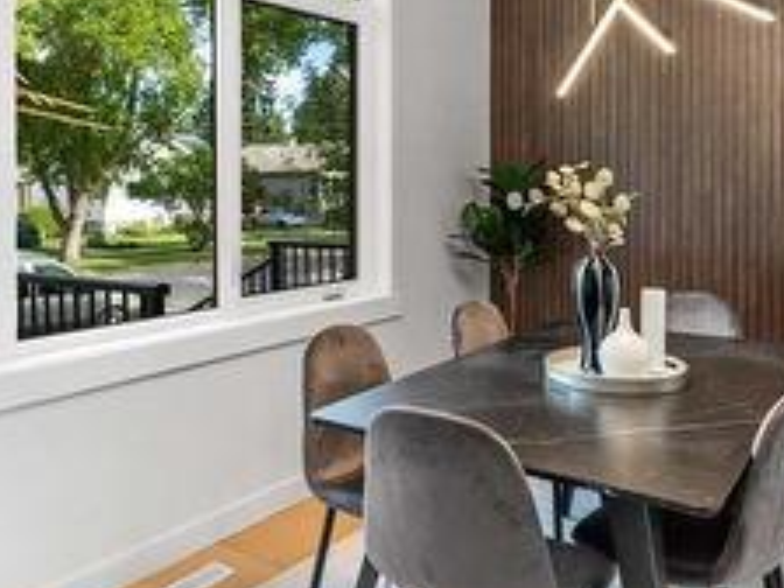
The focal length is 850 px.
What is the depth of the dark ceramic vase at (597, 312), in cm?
239.5
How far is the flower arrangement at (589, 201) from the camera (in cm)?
244.5
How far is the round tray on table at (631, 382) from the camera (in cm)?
228.5
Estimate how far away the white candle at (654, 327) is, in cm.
244.3
